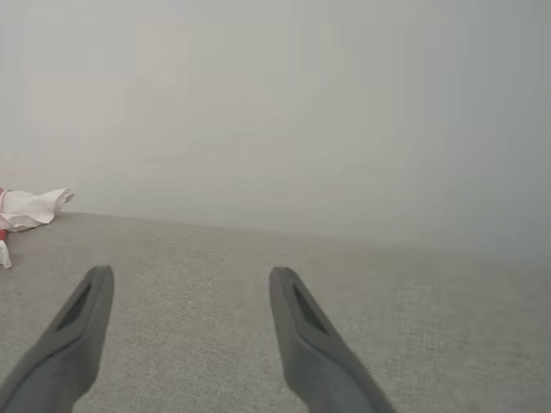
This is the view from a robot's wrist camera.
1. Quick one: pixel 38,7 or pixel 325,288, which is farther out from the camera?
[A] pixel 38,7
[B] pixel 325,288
[A]
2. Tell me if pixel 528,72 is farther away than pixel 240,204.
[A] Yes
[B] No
[B]
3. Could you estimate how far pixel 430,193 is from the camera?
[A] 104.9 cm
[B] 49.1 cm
[B]
